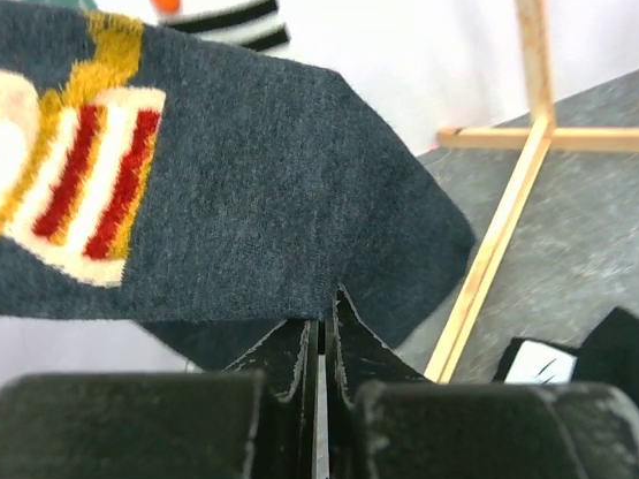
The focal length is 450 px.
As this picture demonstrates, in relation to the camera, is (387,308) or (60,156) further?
(387,308)

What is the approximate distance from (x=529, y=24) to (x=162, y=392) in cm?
50.5

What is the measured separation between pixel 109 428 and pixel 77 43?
109 mm

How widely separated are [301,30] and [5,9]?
45.3 cm

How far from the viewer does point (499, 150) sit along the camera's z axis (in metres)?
0.57

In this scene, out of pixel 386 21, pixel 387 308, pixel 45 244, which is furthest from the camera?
pixel 386 21

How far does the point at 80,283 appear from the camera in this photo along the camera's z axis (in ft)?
0.33

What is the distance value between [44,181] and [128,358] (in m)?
0.49

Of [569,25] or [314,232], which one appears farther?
[569,25]

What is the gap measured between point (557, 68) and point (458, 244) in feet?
1.64

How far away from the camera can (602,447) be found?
0.099ft

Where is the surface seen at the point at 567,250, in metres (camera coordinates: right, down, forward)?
(0.245, 0.011, 0.438)

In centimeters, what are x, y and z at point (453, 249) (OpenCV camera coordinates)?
(5.3, 0.4, 17.8)

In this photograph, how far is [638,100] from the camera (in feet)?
1.72

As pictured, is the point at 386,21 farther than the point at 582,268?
Yes

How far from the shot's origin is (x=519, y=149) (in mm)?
552

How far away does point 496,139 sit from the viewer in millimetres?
564

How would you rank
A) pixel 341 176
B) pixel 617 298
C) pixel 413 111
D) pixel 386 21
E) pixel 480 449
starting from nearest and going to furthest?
pixel 480 449
pixel 341 176
pixel 617 298
pixel 386 21
pixel 413 111

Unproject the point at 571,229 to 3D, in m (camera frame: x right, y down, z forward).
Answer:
(0.257, -0.010, 0.450)

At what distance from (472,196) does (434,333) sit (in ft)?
0.61

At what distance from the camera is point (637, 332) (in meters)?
0.34

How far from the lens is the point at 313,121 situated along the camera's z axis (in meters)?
0.12

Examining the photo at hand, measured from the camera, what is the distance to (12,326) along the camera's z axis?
42.7cm
